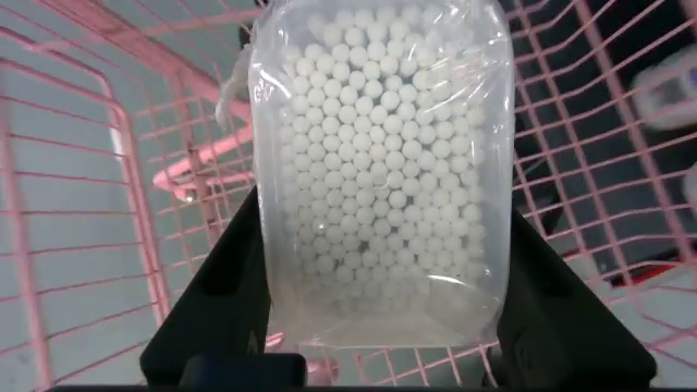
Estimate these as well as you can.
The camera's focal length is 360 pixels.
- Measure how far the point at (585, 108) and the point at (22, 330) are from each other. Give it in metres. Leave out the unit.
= 1.222
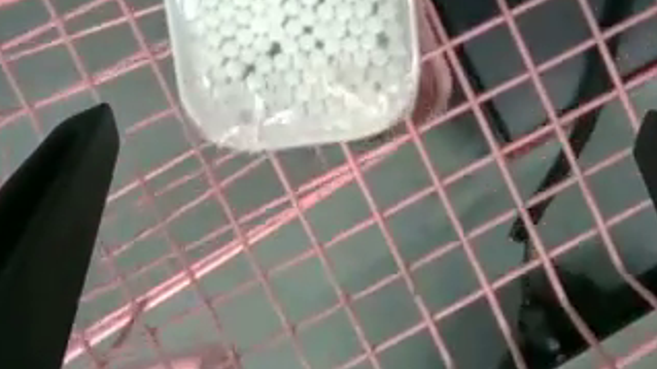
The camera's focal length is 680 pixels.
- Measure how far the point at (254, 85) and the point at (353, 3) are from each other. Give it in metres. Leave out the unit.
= 0.031
